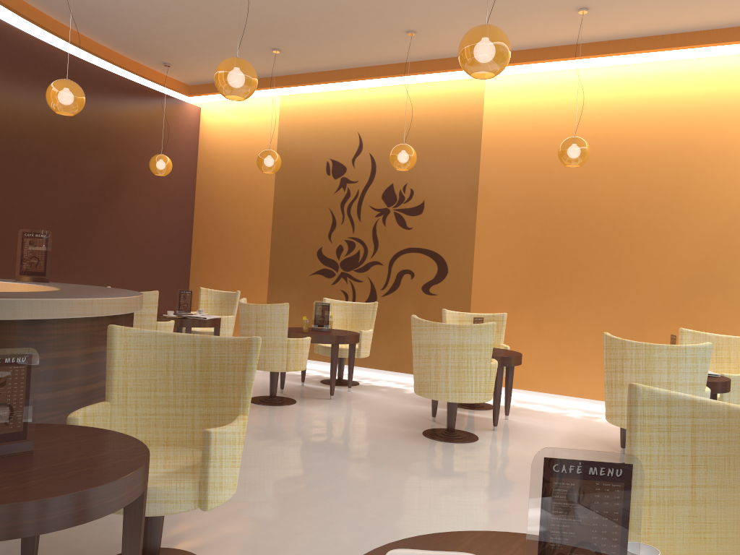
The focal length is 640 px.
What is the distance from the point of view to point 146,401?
9.78ft

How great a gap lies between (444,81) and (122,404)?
6436 millimetres

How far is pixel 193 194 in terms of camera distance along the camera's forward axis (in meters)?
10.0

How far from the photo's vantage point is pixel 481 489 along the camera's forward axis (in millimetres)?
4109

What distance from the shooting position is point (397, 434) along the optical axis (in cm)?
541

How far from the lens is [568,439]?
223 inches

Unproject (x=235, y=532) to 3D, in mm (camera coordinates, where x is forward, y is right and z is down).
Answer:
(3191, -667, 1268)

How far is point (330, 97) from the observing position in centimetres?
896

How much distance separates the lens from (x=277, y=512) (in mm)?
3485

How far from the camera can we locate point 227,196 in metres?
9.76

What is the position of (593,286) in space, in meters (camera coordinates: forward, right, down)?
(7.25, 2.53, 0.10)

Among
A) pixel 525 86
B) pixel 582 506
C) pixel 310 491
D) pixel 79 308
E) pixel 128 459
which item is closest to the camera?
pixel 582 506

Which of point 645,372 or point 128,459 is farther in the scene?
point 645,372

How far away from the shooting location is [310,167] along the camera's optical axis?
357 inches

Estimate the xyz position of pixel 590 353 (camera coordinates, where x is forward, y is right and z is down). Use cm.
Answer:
(725, 249, 86)

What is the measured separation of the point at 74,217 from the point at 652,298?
6.94 metres

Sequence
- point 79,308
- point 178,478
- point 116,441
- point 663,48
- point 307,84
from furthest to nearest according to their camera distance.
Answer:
point 307,84, point 663,48, point 79,308, point 178,478, point 116,441

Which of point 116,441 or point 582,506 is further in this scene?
point 116,441

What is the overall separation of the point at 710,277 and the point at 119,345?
605 cm

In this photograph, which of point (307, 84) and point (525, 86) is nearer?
point (525, 86)

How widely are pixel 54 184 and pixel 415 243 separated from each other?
176 inches

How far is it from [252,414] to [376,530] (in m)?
2.72

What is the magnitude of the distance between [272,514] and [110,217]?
629 cm
